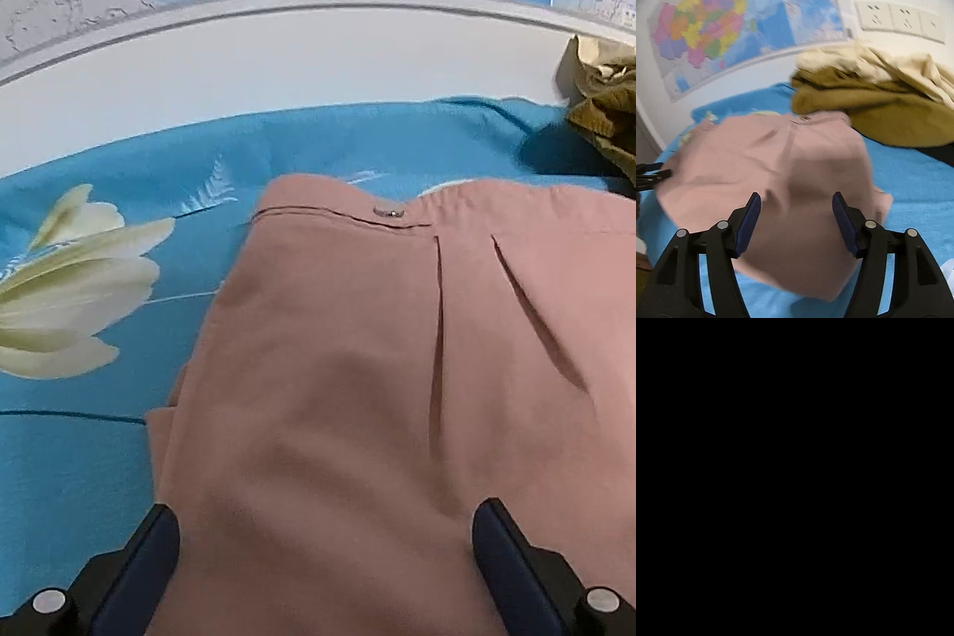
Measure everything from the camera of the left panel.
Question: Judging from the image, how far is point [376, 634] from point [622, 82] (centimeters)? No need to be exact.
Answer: approx. 45 cm

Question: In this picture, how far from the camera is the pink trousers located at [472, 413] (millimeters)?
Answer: approx. 137 mm

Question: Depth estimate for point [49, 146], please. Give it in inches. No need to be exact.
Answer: approx. 14 in

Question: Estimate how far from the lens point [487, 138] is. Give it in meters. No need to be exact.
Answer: approx. 0.39 m

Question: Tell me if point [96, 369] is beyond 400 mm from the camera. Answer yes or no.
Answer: no

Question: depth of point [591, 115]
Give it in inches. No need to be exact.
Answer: approx. 12 in

